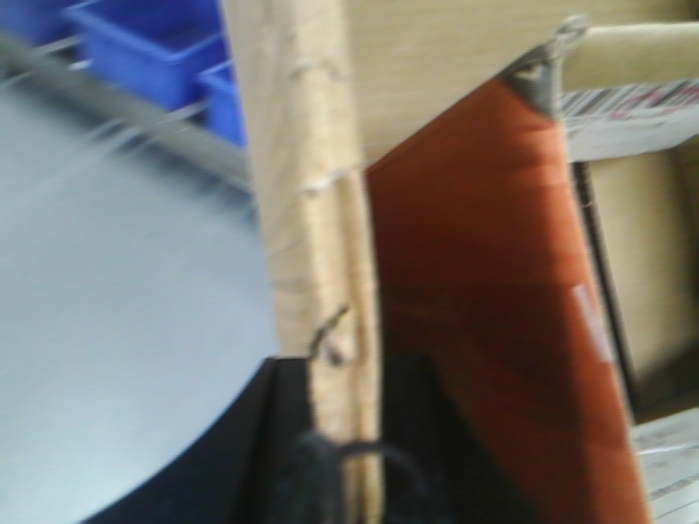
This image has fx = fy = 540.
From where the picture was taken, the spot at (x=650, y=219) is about 10.8 inches away.
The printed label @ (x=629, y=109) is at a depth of 6.8 inches.
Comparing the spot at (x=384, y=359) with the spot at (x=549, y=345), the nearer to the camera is the spot at (x=384, y=359).
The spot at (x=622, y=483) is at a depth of 4.3 inches.
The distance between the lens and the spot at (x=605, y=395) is 4.3 inches.
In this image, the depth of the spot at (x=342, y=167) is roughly 3.0 inches.
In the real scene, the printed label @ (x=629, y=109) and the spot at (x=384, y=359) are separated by 5.1 inches, point to point.
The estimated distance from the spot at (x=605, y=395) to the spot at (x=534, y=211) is 1.6 inches.
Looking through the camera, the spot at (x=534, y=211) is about 4.4 inches away.
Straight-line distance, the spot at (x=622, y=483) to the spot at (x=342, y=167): 3.5 inches.
